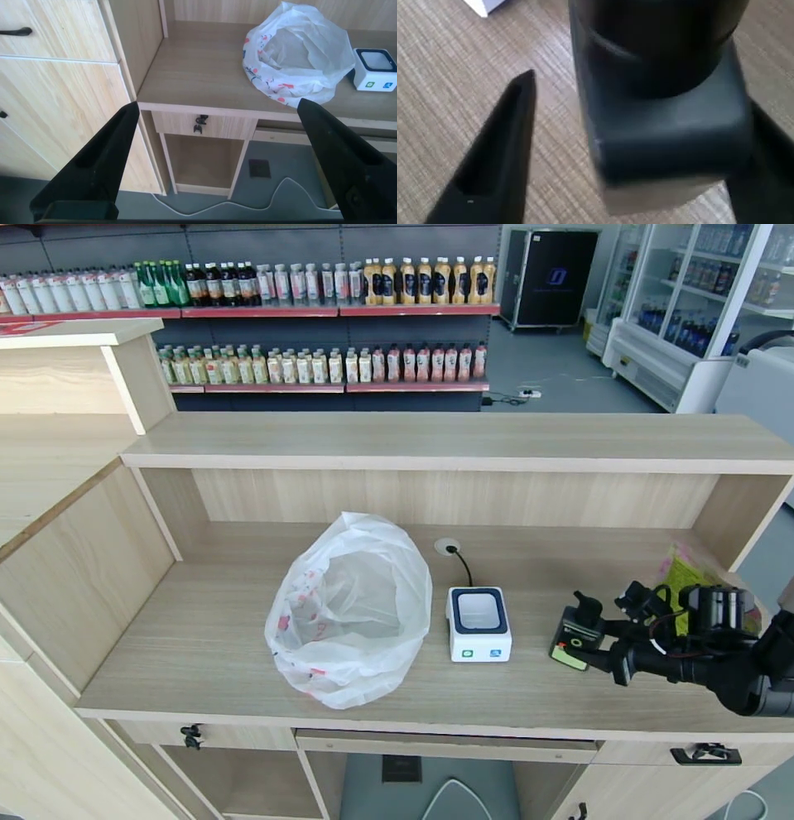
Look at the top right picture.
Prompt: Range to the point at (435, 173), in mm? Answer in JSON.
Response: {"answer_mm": 180}

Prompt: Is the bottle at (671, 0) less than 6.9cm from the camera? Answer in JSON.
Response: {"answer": true}

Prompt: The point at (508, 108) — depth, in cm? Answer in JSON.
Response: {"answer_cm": 10.6}

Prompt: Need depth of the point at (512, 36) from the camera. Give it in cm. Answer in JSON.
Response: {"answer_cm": 20.3}

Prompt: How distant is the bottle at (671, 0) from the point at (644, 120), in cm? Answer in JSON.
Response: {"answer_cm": 3.2}

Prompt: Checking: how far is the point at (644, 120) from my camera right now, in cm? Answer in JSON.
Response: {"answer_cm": 7.5}

